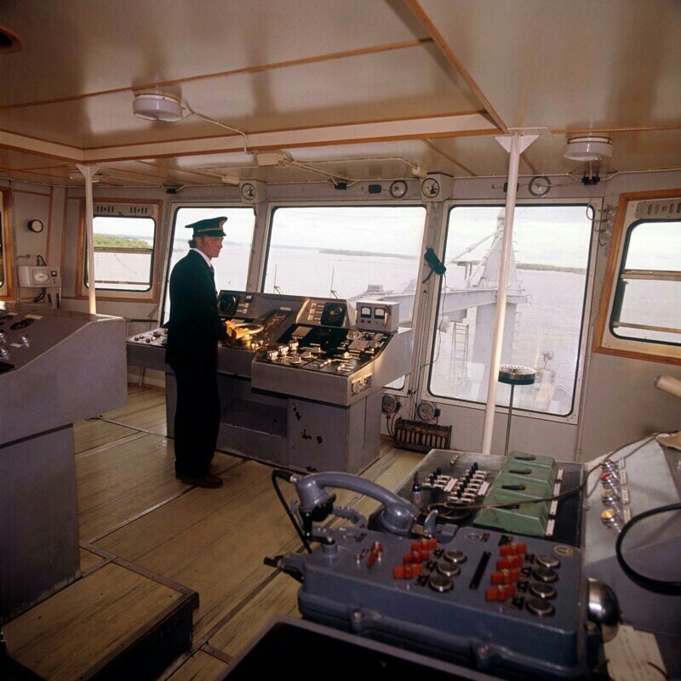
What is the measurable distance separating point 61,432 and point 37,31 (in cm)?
163

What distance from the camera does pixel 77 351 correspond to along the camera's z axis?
2109 millimetres

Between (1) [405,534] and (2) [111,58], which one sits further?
(2) [111,58]

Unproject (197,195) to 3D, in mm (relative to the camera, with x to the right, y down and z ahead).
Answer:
(-1657, -1692, 5887)

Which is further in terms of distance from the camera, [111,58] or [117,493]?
[117,493]

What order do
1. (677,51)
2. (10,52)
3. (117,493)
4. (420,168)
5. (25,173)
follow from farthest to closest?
(25,173) > (420,168) > (117,493) > (10,52) > (677,51)

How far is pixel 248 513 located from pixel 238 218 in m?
3.58

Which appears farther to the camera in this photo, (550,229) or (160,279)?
(160,279)

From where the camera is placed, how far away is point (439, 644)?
0.96m

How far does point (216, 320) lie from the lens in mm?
3439

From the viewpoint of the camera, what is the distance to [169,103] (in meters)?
2.64

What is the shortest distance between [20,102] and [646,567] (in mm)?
3623

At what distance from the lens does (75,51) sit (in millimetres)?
2127

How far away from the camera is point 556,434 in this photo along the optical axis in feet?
13.6

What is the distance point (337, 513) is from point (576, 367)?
11.1ft

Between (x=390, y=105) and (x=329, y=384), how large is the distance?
1.73m

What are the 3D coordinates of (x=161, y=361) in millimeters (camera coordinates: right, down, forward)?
(-1505, 179, 4254)

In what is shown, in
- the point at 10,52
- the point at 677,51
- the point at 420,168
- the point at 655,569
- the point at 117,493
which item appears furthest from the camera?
the point at 420,168

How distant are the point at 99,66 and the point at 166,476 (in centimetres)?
268

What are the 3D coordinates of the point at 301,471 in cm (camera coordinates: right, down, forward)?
(-30, 100, 387)

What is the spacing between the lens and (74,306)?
6508 mm

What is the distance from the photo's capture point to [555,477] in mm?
1829

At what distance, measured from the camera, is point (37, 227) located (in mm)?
6176
